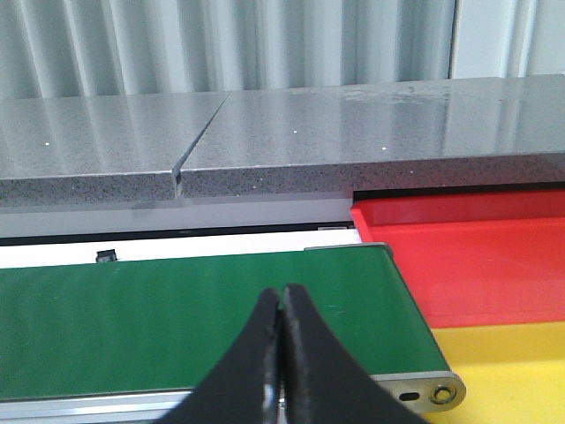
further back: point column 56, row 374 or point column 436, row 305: Point column 436, row 305
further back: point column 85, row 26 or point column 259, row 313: Point column 85, row 26
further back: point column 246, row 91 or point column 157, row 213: Point column 246, row 91
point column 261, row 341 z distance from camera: 3 inches
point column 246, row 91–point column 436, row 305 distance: 31 inches
